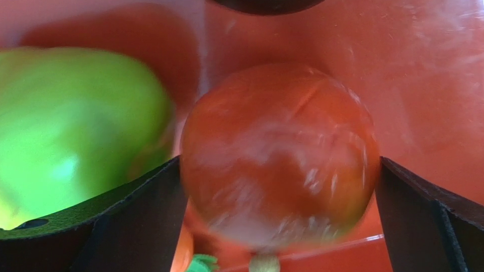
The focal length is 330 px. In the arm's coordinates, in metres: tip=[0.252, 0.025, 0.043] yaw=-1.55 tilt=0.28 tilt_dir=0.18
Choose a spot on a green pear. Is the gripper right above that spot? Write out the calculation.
Green pear: at (73, 105)
Where the gripper would land: (283, 166)
Error right in the image ≈ -0.071 m
Error up in the image ≈ 0.042 m
Image right, in the arm's axes = (cos(yaw), sin(yaw)) = (cos(-1.55), sin(-1.55)) = (0.021, -1.000)
Image up, in the arm's axes = (-sin(yaw), cos(yaw)) = (1.000, 0.021)
Move = error right × image right + error up × image up = -0.071 × (0.021, -1.000) + 0.042 × (1.000, 0.021) = (0.041, 0.072) m
Goal = tip + move = (0.252, 0.025) + (0.041, 0.072) = (0.293, 0.097) m
Distance to move = √(0.041² + 0.072²) = 0.083 m
Lined up (within 0.02 m)? 0.083 ≥ 0.02, so no
